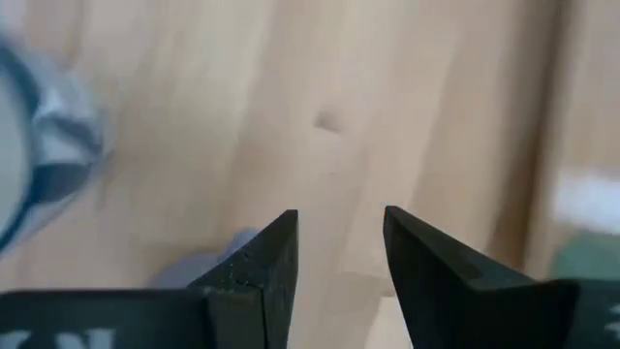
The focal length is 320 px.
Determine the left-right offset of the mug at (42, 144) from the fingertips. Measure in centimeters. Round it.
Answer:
Left by 8 cm
